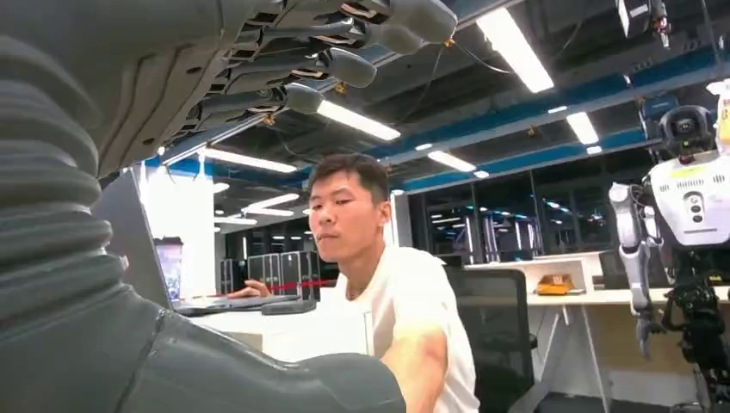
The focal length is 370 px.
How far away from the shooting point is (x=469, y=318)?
115.6 centimetres

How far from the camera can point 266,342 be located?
1.482 feet

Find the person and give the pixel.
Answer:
(387, 293)

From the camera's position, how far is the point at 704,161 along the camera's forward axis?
1306 millimetres

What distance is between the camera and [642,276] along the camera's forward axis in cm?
144.6

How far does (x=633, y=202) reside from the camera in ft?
5.01
